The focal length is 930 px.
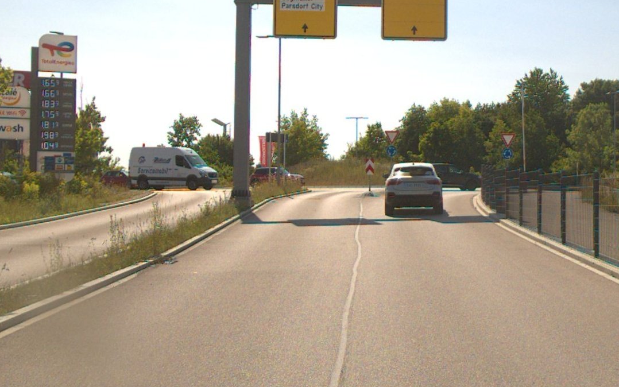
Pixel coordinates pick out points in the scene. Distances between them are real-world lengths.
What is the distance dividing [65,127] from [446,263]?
80.4 ft

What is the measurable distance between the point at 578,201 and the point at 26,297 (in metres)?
9.52

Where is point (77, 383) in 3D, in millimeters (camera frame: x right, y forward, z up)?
(-1691, 7067, -1329)

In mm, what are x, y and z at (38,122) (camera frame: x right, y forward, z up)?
(-10090, 35989, 2561)

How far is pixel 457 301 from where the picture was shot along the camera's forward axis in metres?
10.8

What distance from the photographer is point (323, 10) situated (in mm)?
33618

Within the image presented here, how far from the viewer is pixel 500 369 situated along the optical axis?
23.1ft

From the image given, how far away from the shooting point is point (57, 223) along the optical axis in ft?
83.7

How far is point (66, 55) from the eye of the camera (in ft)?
119

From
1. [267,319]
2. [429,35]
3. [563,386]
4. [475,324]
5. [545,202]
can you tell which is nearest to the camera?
[563,386]

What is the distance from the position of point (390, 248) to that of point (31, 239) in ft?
25.9

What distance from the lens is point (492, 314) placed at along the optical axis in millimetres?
9717

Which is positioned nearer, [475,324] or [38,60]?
[475,324]

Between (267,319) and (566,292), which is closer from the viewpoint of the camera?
(267,319)

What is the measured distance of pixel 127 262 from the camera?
14855mm

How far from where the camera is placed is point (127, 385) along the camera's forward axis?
6.87 meters

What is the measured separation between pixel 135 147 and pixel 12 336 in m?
52.5

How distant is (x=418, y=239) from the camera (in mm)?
19533

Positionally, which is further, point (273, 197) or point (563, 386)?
point (273, 197)

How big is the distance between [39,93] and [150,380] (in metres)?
30.7

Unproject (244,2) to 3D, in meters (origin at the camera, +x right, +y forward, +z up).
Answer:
(-2.35, 33.94, 6.62)

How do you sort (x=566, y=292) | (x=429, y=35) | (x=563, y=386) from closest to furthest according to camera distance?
(x=563, y=386), (x=566, y=292), (x=429, y=35)

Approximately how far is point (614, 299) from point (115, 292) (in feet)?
20.7
